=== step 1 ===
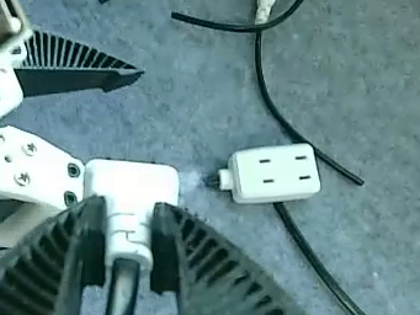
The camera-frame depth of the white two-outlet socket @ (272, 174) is 32.0 cm.
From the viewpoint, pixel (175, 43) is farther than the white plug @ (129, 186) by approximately 21.3 cm.
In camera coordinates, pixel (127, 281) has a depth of 11.6 cm.
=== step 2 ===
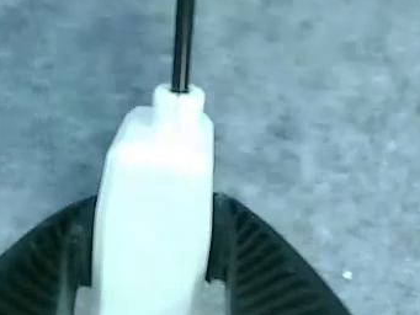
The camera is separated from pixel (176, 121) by 10.4 cm.
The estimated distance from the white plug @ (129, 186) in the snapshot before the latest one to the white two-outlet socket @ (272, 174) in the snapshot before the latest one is 19.3 cm.
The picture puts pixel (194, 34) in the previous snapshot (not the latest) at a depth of 35.3 cm.
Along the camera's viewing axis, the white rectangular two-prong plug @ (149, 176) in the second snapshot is 10.5 cm out.
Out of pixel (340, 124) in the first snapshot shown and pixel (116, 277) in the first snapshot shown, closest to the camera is pixel (116, 277) in the first snapshot shown.
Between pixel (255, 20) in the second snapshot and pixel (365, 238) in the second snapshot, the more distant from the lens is pixel (365, 238) in the second snapshot.
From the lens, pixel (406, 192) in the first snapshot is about 36.2 cm away.
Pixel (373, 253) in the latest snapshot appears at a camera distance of 14.3 cm.
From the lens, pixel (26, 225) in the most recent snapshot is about 13.1 cm away.
